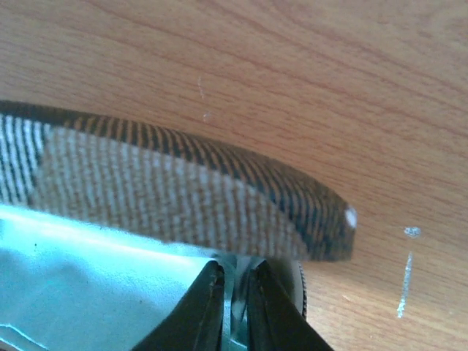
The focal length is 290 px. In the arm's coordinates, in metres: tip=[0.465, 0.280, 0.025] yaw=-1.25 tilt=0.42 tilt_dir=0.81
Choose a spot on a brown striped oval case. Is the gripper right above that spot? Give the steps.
Brown striped oval case: pixel (244, 217)
Going straight down, the gripper lands at: (238, 271)
Offset right in the picture ≈ 0.006 m
Offset up in the picture ≈ 0.023 m
Picture right, in the arm's axes = (cos(yaw), sin(yaw)) = (cos(-1.25), sin(-1.25)) = (0.315, -0.949)
Picture up, in the arm's axes = (-sin(yaw), cos(yaw)) = (0.949, 0.315)
Move = offset right × picture right + offset up × picture up = 0.006 × (0.315, -0.949) + 0.023 × (0.949, 0.315) = (0.024, 0.002) m
New position = tip + move = (0.465, 0.280) + (0.024, 0.002) = (0.489, 0.282) m
Length of the move = √(0.024² + 0.002²) = 0.024 m
Lined up (within 0.02 m)? 0.024 ≥ 0.02, so no
